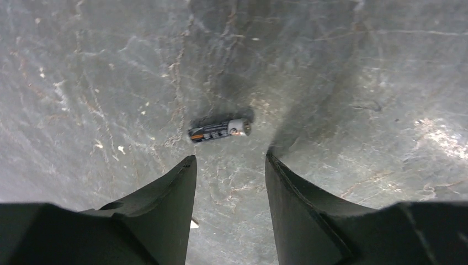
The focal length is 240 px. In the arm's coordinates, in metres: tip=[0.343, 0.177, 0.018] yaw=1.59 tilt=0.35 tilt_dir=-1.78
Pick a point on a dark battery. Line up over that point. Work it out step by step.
Dark battery: pixel (236, 127)
Spot straight below the gripper: (235, 150)
Offset right in the image ≈ 0.003 m
Offset up in the image ≈ 0.028 m
Image right, in the arm's axes = (cos(yaw), sin(yaw)) = (cos(1.59), sin(1.59)) = (-0.019, 1.000)
Image up, in the arm's axes = (-sin(yaw), cos(yaw)) = (-1.000, -0.019)
Move = offset right · image right + offset up · image up = 0.003 · (-0.019, 1.000) + 0.028 · (-1.000, -0.019) = (-0.028, 0.002) m
Goal = tip + move = (0.343, 0.177) + (-0.028, 0.002) = (0.315, 0.179) m
Distance to move = √((-0.028)² + 0.002²) = 0.028 m
Lined up already (within 0.02 m)? 0.028 ≥ 0.02, so no
